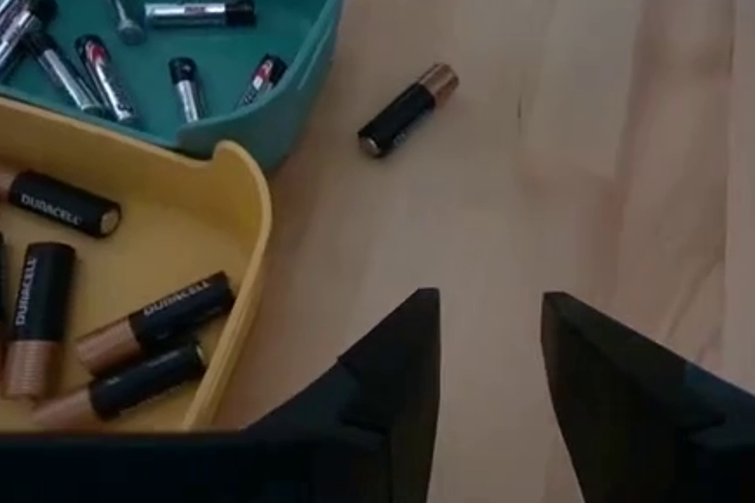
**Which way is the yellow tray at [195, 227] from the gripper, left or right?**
left

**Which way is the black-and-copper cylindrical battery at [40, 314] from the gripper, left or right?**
left

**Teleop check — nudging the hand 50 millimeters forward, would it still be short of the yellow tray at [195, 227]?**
yes

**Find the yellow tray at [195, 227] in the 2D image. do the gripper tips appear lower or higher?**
lower

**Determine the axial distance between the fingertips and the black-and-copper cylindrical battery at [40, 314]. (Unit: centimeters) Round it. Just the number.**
5

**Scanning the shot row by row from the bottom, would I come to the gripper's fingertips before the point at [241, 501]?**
no

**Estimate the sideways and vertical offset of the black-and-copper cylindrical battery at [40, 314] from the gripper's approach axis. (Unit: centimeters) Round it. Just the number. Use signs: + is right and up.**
-13, -3

